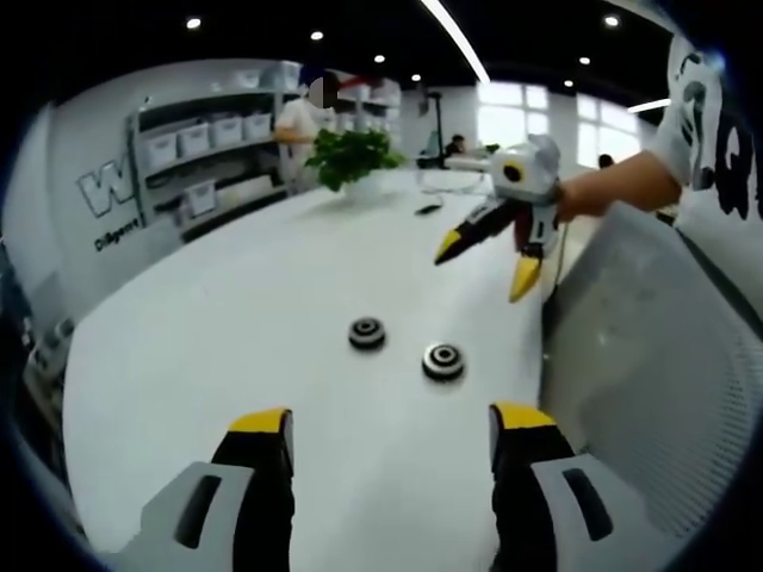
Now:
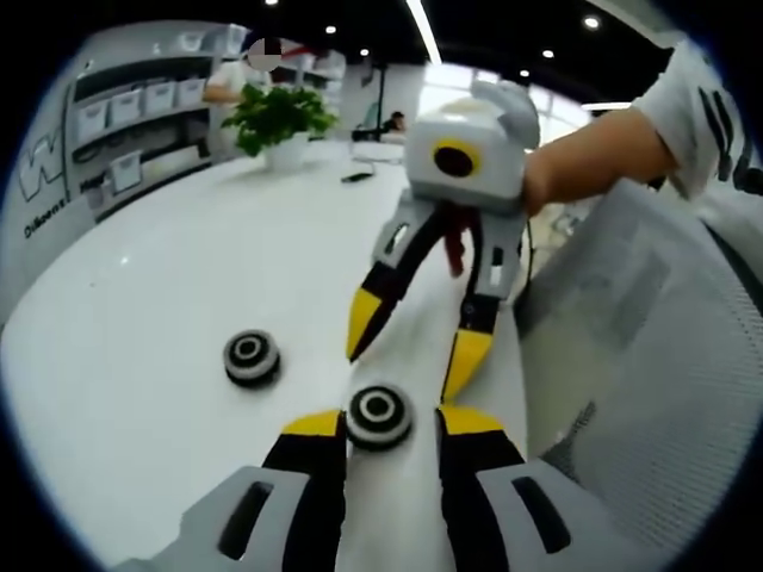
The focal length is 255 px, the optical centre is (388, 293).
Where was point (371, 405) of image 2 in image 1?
[440, 353]
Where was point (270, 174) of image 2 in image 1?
[351, 206]
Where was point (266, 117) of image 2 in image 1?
[344, 158]
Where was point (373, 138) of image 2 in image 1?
[438, 165]
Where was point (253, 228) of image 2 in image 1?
[351, 253]
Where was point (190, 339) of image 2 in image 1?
[316, 324]
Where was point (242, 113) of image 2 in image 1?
[321, 155]
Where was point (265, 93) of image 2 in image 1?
[338, 136]
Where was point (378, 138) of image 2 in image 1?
[442, 164]
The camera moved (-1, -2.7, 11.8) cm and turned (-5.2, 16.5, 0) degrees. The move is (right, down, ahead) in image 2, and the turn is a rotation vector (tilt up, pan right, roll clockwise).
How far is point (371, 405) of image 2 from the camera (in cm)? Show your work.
Same point in image 1: (440, 353)
Lens distortion: too large to triangulate
Depth by eye ~ 13.4 cm
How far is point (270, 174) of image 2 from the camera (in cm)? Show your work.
Same point in image 1: (351, 206)
Lens distortion: too large to triangulate
Depth by eye ~ 66.2 cm
